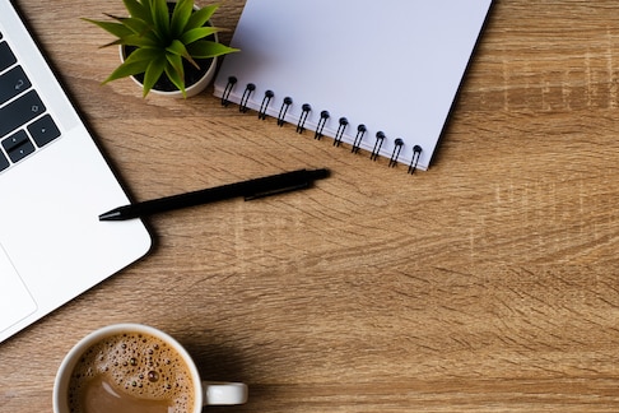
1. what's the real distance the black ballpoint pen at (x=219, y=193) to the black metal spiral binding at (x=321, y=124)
About 7.5 centimeters apart.
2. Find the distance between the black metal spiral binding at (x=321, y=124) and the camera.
It's about 76.9 centimeters away.
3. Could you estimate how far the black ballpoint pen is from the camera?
The depth is 76.3 centimeters.
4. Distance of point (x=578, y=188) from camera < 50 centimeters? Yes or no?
no
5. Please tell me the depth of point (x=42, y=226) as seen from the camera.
Looks like 76.0 centimeters.
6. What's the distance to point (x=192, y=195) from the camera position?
76.2 centimeters, roughly.
